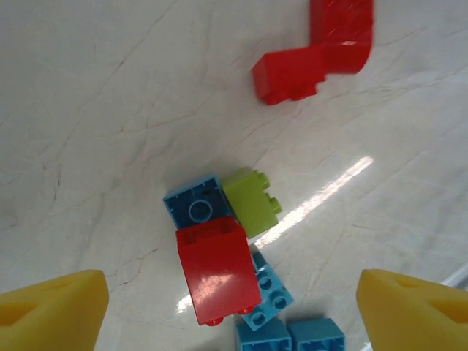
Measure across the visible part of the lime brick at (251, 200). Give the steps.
Real size ≈ 2.1 cm
Opposite edges: (232, 210), (268, 193)
Size in pixels = √((268 − 232)² + (210 − 193)²) = 40 px
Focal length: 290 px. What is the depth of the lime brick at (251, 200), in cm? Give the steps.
Depth = focal length × real size / size in pixels = 290 × 2.1 / 40 = 15.2 cm
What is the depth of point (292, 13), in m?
0.177
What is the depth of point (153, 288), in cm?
18.3
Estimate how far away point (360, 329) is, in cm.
20.7
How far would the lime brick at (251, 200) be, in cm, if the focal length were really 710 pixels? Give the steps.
Depth = focal length × real size / size in pixels = 710 × 2.1 / 40 = 37.3 cm
